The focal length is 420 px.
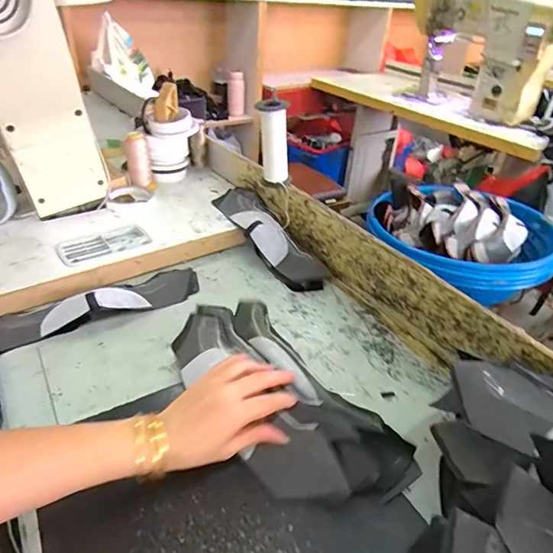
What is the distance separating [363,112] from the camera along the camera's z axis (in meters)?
1.952

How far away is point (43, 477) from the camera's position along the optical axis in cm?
32.3

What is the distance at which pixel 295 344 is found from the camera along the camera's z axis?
2.005ft

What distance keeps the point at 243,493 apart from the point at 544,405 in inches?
11.05

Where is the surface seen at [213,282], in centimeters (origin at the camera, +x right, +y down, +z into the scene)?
(-10.7, 1.0, 72.1)

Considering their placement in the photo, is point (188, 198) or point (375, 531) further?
point (188, 198)

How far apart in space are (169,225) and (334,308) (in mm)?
336

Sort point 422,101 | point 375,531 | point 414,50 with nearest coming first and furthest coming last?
point 375,531 < point 422,101 < point 414,50

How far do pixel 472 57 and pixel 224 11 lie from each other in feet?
4.779

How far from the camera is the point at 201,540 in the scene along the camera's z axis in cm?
36.4

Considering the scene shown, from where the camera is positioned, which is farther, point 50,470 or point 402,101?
point 402,101

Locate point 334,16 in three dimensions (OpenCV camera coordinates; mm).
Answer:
(281, -1249, 2038)

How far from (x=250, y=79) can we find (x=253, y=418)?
207.5cm

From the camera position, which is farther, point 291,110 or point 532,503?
point 291,110

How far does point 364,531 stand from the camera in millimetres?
376

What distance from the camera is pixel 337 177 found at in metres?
2.148

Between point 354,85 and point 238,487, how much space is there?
209.4 centimetres

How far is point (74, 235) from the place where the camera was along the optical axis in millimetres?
734

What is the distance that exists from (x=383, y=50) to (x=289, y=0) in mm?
640

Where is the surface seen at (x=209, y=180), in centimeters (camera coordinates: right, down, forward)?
(-15.5, -22.2, 98.2)

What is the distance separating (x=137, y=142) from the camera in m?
0.863

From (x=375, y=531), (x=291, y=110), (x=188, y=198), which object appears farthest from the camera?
(x=291, y=110)

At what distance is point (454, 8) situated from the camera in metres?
1.478
